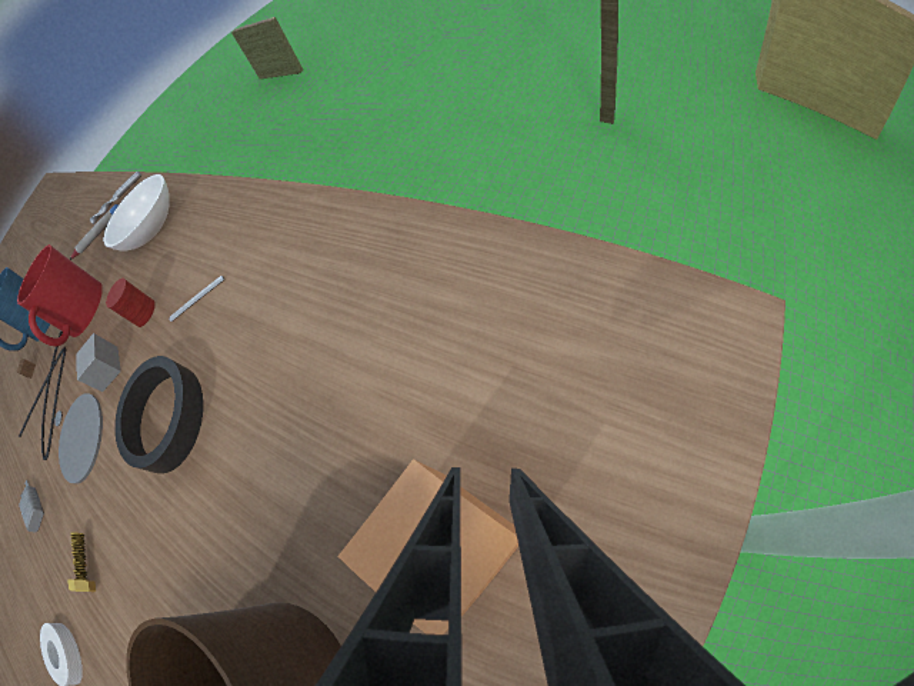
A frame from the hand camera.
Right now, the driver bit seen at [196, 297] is 33.2 cm from the gripper tips.
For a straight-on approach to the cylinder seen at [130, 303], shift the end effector 32.8 cm to the left and 7.1 cm up.
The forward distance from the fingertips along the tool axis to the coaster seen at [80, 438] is 16.6 cm.
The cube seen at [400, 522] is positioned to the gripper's left.
